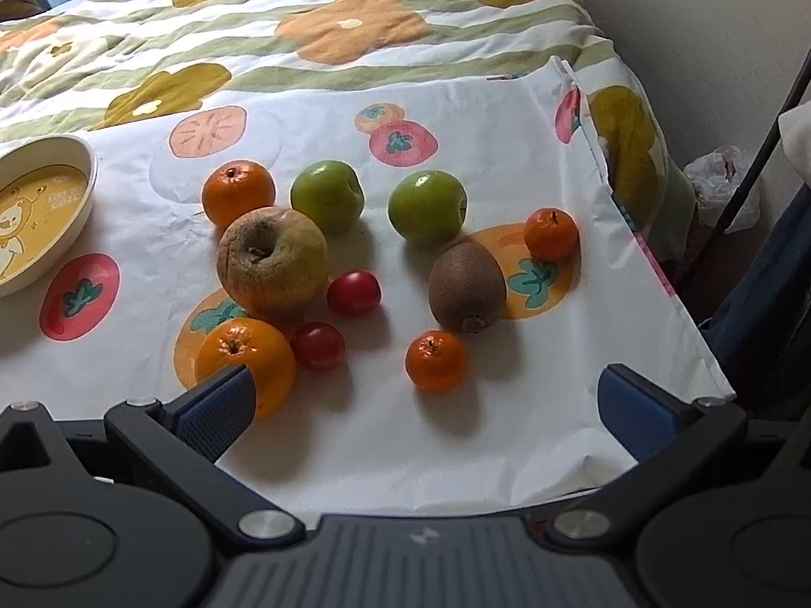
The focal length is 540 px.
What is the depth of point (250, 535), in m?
0.05
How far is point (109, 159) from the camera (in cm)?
46.8
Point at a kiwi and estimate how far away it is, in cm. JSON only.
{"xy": [468, 286], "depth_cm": 32.6}
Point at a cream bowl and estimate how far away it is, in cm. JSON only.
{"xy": [14, 223], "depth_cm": 40.7}
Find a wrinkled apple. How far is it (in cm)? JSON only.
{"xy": [271, 259], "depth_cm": 31.6}
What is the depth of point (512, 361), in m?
0.33
